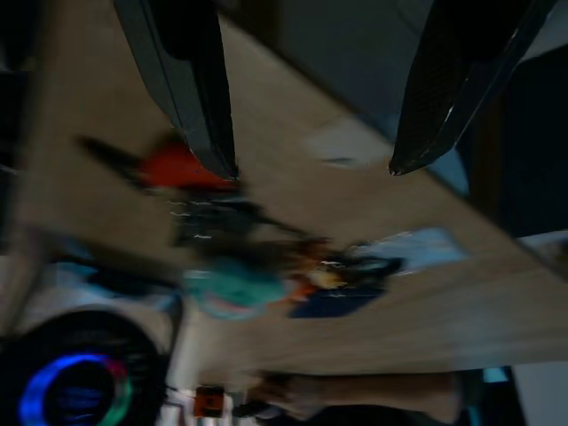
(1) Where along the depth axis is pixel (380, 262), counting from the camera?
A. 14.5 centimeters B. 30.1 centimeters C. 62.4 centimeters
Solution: B
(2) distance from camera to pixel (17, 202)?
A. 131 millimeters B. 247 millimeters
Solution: B
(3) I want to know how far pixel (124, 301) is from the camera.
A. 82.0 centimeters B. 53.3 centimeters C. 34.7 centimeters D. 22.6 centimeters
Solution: C
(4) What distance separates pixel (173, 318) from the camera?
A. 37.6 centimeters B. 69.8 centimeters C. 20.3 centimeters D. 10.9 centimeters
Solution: A
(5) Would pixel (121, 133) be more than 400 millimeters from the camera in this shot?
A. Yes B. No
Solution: B
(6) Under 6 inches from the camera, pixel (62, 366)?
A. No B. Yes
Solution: A
